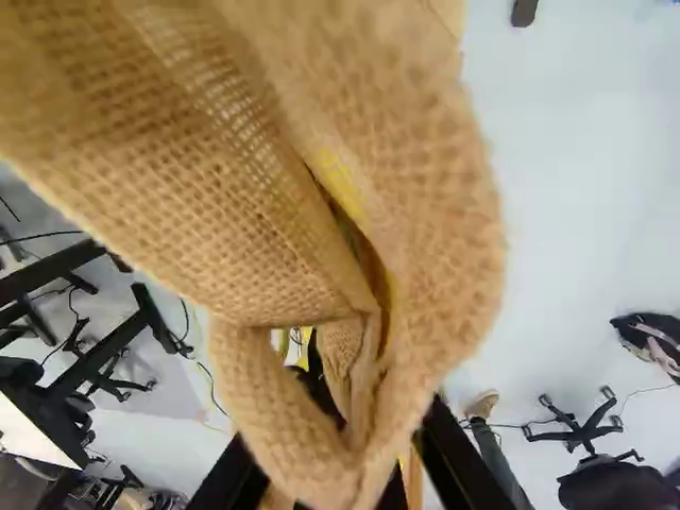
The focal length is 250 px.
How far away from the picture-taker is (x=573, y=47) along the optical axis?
854 mm

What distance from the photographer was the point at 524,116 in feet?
3.183

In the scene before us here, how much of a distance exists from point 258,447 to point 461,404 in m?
2.109

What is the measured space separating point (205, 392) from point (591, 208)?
2701mm

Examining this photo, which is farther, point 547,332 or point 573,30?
point 547,332

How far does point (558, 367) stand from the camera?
1568mm

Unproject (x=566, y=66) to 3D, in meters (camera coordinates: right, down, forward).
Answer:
(0.774, -0.708, 0.882)

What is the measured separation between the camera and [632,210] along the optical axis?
3.589 ft

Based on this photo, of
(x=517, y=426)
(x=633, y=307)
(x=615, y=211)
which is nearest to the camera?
(x=615, y=211)

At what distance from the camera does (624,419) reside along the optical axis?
5.574 ft

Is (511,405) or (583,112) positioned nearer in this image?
(583,112)

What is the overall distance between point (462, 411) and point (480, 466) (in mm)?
2142

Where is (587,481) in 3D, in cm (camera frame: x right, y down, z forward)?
(126.2, 115.8, 129.1)

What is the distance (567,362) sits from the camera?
1.543 m

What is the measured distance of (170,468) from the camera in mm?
2779

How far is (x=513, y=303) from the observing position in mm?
1386

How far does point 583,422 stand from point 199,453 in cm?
336.7
